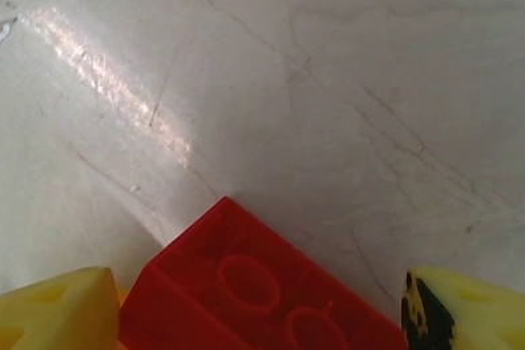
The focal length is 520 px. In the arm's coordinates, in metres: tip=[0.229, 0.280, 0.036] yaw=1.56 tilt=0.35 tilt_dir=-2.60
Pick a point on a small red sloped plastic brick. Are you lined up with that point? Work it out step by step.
Small red sloped plastic brick: pixel (241, 324)
Spot straight below the gripper: (270, 265)
Error right in the image: about -0.003 m
Error up in the image: about -0.006 m
Image right, in the arm's axes = (cos(yaw), sin(yaw)) = (cos(1.56), sin(1.56)) = (0.011, 1.000)
Image up, in the arm's axes = (-sin(yaw), cos(yaw)) = (-1.000, 0.011)
Move = error right * image right + error up * image up = -0.003 * (0.011, 1.000) + (-0.006) * (-1.000, 0.011) = (0.006, -0.003) m
New position = tip + move = (0.229, 0.280) + (0.006, -0.003) = (0.235, 0.277) m
Distance to move = sqrt(0.006^2 + (-0.003)^2) = 0.007 m
Lined up (within 0.02 m)? 0.007 < 0.02, so yes
